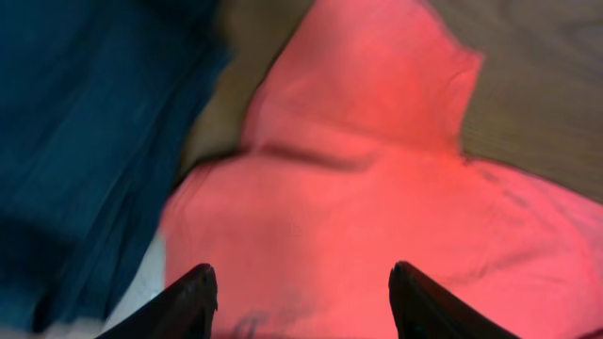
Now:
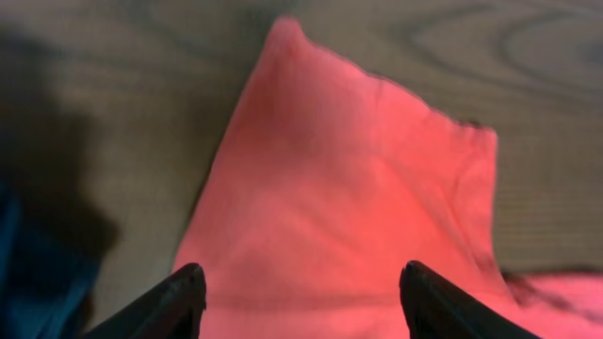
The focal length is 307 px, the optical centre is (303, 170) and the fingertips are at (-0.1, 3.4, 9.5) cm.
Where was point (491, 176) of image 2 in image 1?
[471, 87]
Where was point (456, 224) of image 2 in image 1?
[440, 110]
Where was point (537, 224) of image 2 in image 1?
[493, 128]
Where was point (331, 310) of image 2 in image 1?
[350, 134]
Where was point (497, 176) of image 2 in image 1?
[475, 88]
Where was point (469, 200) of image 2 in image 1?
[453, 96]
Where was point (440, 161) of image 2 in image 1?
[439, 67]
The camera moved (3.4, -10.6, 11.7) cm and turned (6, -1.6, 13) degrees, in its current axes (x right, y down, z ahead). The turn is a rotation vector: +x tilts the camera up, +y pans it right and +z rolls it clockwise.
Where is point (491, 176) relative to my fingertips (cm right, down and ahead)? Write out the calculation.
In image 1: (471, 87)
Lens distortion: small
Corrected for the turn = (471, 87) rotated by (-6, 1.6, -13) degrees = (458, 84)
Parallax in y = 84 - 176 = -92 px
Pixels from centre = 84 - 170 = -86 px
Depth = (focal length · move down - pixels from centre · move ahead) / parallax = (307 · (-10.6) - (-86) · 11.7) / (-92) = (-3254.2 - (-1006.2)) / (-92) = -2248 / (-92) = 24.4 cm
Right of the camera = (x - centre x) · depth / focal length = (491 - 303) · 24.4 / 307 = 14.9 cm
Down from the camera = (y - centre y) · depth / focal length = (176 - 170) · 24.4 / 307 = 0.5 cm
From the fingertips = (right, down, depth) - fingertips = (14.9, 0.5, 24.4) - (-0.1, 3.4, 9.5) = (15.0, -2.9, 14.9) cm
Would closing now pinch that exact spot? no
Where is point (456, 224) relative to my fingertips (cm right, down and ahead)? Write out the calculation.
In image 1: (440, 110)
Lens distortion: small
Corrected for the turn = (440, 110) rotated by (-6, 1.6, -13) degrees = (434, 112)
Parallax in y = 112 - 224 = -112 px
Pixels from centre = 112 - 170 = -58 px
Depth = (focal length · move down - pixels from centre · move ahead) / parallax = (307 · (-10.6) - (-58) · 11.7) / (-112) = (-3254.2 - (-678.6)) / (-112) = -2575.6 / (-112) = 23.0 cm
Right of the camera = (x - centre x) · depth / focal length = (456 - 303) · 23.0 / 307 = 11.5 cm
Down from the camera = (y - centre y) · depth / focal length = (224 - 170) · 23.0 / 307 = 4.0 cm
From the fingertips = (right, down, depth) - fingertips = (11.5, 4.0, 23.0) - (-0.1, 3.4, 9.5) = (11.6, 0.6, 13.5) cm
Would closing now pinch that exact spot? no
